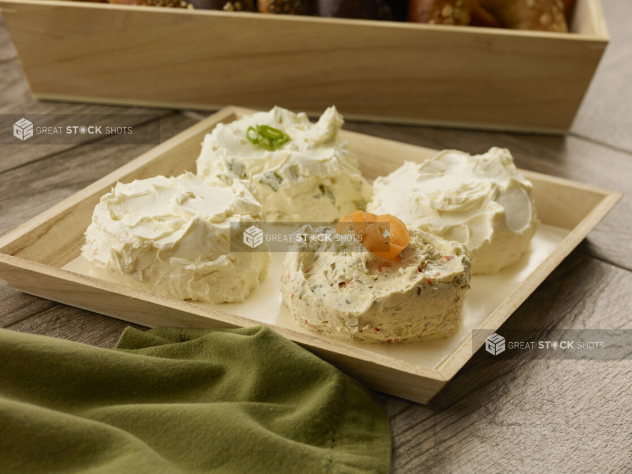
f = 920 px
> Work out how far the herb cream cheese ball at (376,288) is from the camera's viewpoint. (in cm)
approximately 46.5 cm
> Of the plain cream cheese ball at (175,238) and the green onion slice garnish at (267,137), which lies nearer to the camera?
the plain cream cheese ball
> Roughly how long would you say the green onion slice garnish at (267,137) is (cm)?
approximately 2.6 cm
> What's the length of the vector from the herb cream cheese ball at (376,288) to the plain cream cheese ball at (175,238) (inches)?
approximately 4.2 in
